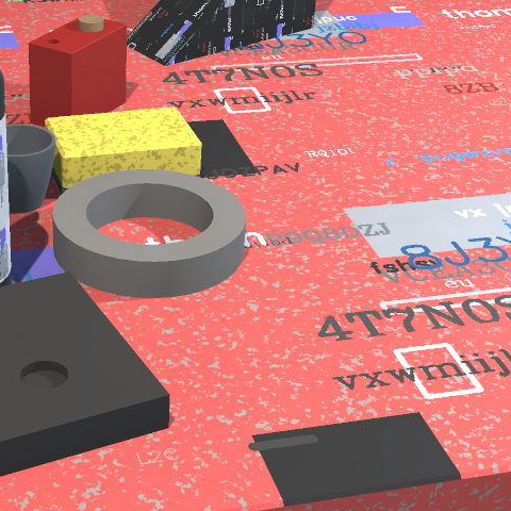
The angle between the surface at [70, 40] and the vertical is 90°.
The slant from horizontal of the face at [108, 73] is 90°.
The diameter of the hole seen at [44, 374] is 2.4 cm.
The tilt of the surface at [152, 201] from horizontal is 90°.
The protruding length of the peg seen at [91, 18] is 0.6 cm.
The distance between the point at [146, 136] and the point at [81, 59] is 9.1 cm.
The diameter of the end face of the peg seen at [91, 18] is 1.8 cm.
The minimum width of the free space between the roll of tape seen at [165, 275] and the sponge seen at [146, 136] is 1.4 cm.
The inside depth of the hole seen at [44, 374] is 0.6 cm.
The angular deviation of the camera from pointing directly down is 60°.
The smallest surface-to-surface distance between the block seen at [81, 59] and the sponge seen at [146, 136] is 3.3 cm.
